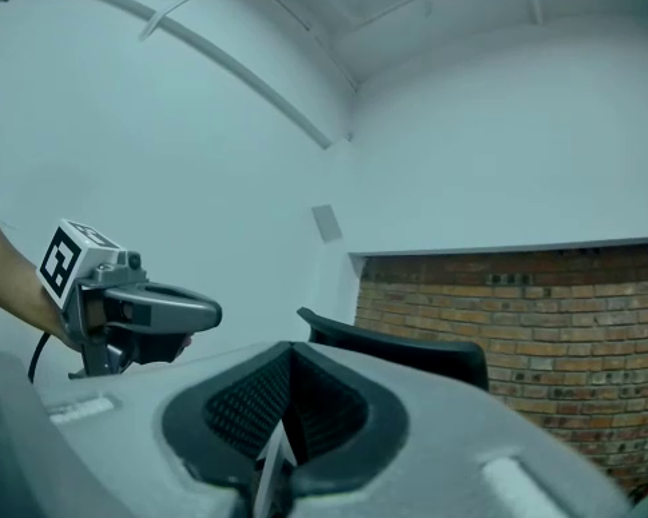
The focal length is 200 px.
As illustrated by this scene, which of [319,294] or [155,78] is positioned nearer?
[155,78]

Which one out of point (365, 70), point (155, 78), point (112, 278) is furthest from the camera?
point (365, 70)

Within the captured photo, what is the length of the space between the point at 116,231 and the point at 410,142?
163.4 cm

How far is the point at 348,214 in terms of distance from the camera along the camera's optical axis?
128.1cm

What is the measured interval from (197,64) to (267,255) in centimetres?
108.5

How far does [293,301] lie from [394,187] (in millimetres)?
921

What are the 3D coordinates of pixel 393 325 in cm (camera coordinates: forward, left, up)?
(112.9, -39.8, -37.7)

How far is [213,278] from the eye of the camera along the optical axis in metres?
0.793

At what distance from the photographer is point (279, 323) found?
1.080 m

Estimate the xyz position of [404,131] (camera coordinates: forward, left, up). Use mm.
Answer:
(1225, -584, 869)

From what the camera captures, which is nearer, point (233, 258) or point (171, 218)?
point (171, 218)

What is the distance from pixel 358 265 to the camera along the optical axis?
52.99 inches

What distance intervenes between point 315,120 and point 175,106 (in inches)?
35.58

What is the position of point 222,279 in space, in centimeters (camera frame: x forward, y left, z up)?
(82.6, 44.7, -9.9)

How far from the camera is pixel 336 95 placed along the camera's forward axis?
1396 millimetres

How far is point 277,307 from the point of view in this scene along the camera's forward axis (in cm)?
106.5

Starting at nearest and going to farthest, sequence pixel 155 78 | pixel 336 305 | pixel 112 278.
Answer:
pixel 112 278
pixel 155 78
pixel 336 305

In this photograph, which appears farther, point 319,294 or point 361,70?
point 361,70

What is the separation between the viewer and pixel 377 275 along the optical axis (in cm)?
127.8

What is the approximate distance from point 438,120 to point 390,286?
1.109 meters

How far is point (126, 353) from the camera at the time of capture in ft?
0.451

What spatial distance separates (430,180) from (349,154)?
602 mm

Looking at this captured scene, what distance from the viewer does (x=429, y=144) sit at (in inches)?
43.18
